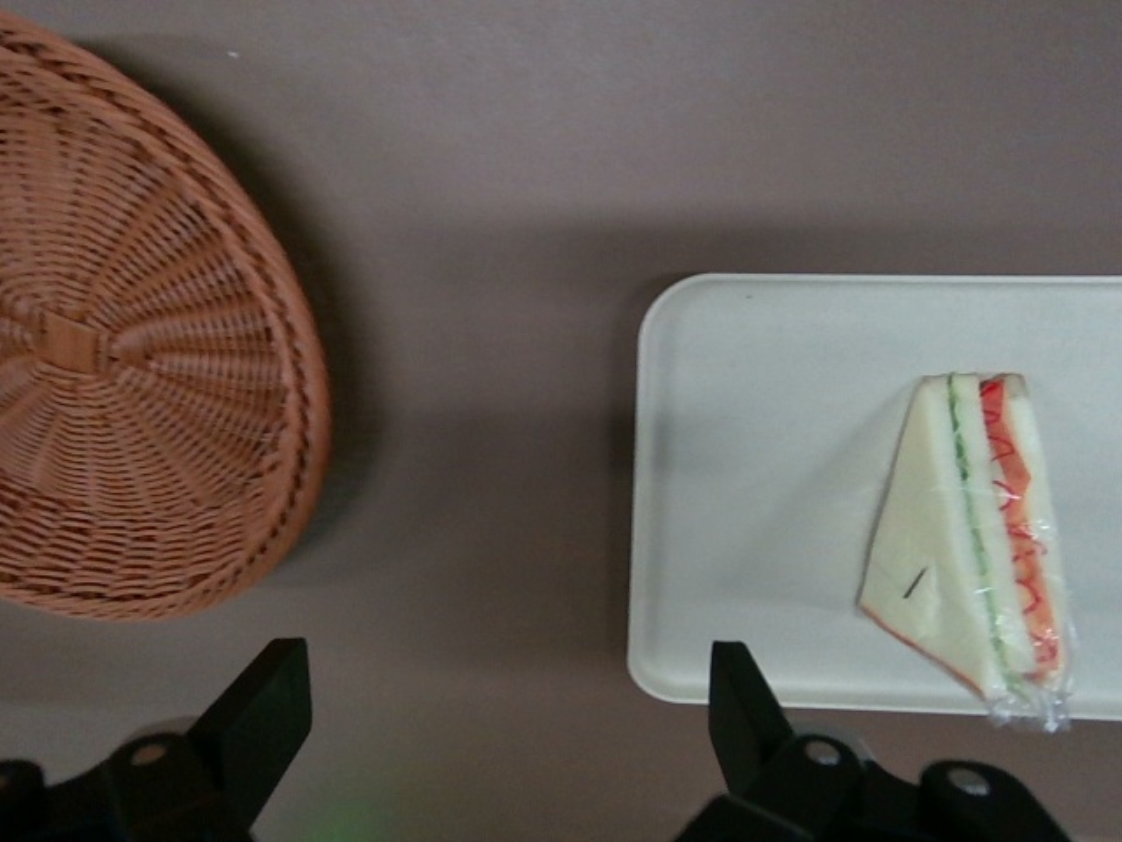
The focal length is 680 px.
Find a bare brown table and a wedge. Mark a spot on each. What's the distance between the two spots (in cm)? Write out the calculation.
Bare brown table: at (528, 209), depth ≈ 31.9 cm
Wedge: at (982, 535), depth ≈ 30.4 cm
Difference across the image ≈ 25.5 cm
Depth difference = 31.9 - 30.4 = 1.5 cm
Straight-line distance = √(difference across the image² + depth difference²) = √(25.5² + 1.5²) = 25.5 cm
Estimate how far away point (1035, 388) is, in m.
0.337
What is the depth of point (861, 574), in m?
0.389
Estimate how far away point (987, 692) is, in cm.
28.5
